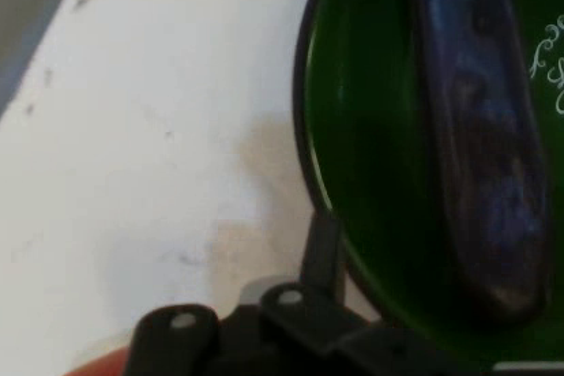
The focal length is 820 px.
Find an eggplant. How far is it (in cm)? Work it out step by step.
Location: (493, 177)
Endpoints: (419, 46), (518, 30)
Apparent size = sqrt((518 - 419)**2 + (46 - 30)**2) = 100 px
True size ~ 3.5 cm
Depth = focal length * true size / apparent size = 820 * 3.5 / 100 = 28.7 cm
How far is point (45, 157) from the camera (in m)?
0.357
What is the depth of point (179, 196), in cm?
34.4
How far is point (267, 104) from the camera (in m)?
0.345
